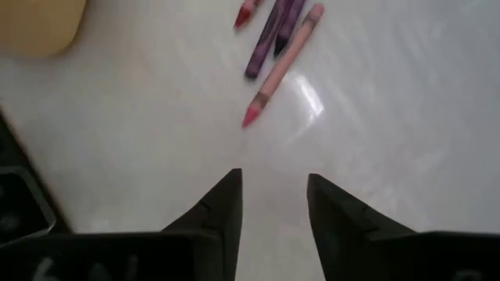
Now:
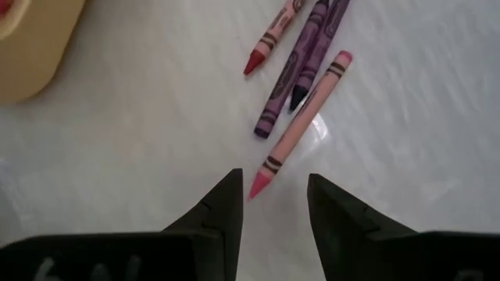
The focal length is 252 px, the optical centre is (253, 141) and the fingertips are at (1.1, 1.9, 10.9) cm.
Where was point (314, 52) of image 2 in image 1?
[293, 6]
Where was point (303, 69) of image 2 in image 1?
[284, 21]
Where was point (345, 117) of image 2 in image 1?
[320, 66]
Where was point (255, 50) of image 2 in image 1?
[243, 6]
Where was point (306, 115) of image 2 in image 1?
[287, 59]
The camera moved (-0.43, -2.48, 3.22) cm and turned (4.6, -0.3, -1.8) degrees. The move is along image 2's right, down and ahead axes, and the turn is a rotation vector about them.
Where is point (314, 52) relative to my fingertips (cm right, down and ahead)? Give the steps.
Same point in image 1: (293, 6)
Lens distortion: small
With the camera's turn undone = (293, 6) rotated by (-4.6, 0.3, 1.8) degrees = (297, 32)
Shift in y = 32 − 52 = -20 px
Pixels from centre = 32 − 141 = -109 px
Depth = (focal length × move down − pixels from centre × move ahead) ÷ shift = (252 × (-2.48) − (-109) × 3.22) ÷ (-20) = (-624.96 − (-350.98)) ÷ (-20) = -273.98 ÷ (-20) = 13.7 cm
Right of the camera = (x − centre x) × depth ÷ focal length = (314 − 253) × 13.7 ÷ 252 = 3.3 cm
Down from the camera = (y − centre y) × depth ÷ focal length = (52 − 141) × 13.7 ÷ 252 = -4.8 cm
From the fingertips = (right, down, depth) − fingertips = (3.3, -4.8, 13.7) − (1.1, 1.9, 10.9) = (2.2, -6.7, 2.8) cm
Would the fingertips close on that exact spot? no
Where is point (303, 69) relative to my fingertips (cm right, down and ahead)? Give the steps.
Same point in image 1: (284, 21)
Lens distortion: small
With the camera's turn undone = (284, 21) rotated by (-4.6, 0.3, 1.8) degrees = (288, 46)
Shift in y = 46 − 69 = -23 px
Pixels from centre = 46 − 141 = -95 px
Depth = (focal length × move down − pixels from centre × move ahead) ÷ shift = (252 × (-2.48) − (-95) × 3.22) ÷ (-23) = (-624.96 − (-305.9)) ÷ (-23) = -319.06 ÷ (-23) = 13.9 cm
Right of the camera = (x − centre x) × depth ÷ focal length = (303 − 253) × 13.9 ÷ 252 = 2.8 cm
Down from the camera = (y − centre y) × depth ÷ focal length = (69 − 141) × 13.9 ÷ 252 = -4.0 cm
From the fingertips = (right, down, depth) − fingertips = (2.8, -4.0, 13.9) − (1.1, 1.9, 10.9) = (1.7, -5.9, 3.0) cm
Would the fingertips close on that exact spot? no
